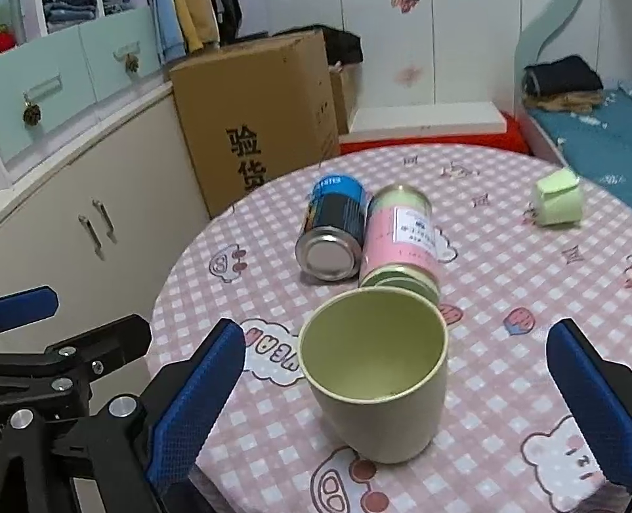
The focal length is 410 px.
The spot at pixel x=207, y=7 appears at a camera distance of 124 cm.
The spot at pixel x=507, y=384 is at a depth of 27 cm.
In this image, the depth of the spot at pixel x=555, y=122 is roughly 125 cm.
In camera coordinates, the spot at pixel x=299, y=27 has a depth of 153 cm.
